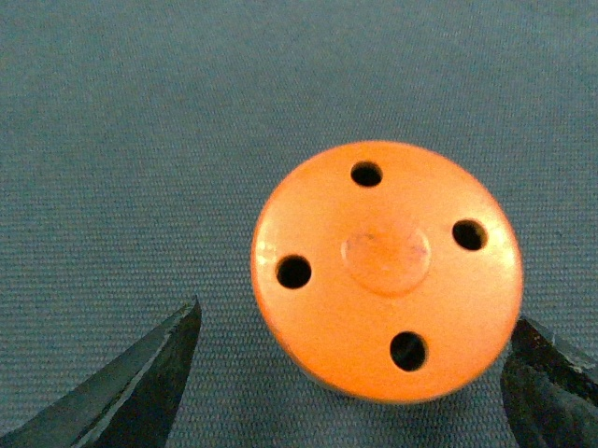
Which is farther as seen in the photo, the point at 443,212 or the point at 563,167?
the point at 563,167

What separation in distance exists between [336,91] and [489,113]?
0.241 feet

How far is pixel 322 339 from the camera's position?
0.226 feet

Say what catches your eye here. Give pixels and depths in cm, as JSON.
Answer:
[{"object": "orange cap", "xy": [388, 270], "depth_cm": 6.9}]

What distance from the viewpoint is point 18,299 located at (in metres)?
0.141

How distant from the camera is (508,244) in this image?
0.243ft

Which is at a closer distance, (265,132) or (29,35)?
(265,132)

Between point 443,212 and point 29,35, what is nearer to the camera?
point 443,212

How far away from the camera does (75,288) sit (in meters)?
0.142

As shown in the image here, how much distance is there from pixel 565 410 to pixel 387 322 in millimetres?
40

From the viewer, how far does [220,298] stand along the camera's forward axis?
13.9 cm

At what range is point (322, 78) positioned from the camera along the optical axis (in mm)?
188

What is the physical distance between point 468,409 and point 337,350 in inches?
3.13

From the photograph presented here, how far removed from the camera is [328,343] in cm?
6.9

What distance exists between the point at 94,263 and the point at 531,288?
167 mm

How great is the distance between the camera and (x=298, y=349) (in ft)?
0.227

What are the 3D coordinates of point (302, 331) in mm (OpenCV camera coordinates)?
(-1, 18, 70)

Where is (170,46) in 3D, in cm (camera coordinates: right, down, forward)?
(-7.3, -10.1, 20.1)
